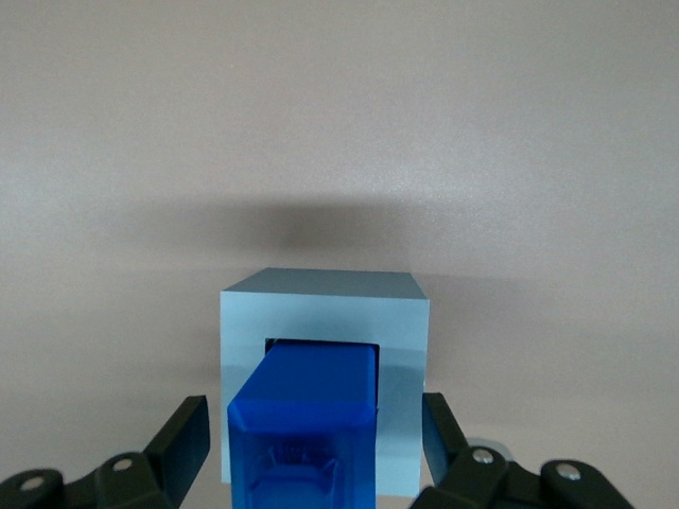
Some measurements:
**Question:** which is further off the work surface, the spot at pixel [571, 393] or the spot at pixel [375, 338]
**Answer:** The spot at pixel [375, 338]

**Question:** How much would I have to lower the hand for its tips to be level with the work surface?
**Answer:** ~104 millimeters

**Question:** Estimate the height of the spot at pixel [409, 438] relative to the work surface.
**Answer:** ~74 millimeters

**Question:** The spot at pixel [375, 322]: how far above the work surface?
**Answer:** ~75 millimeters

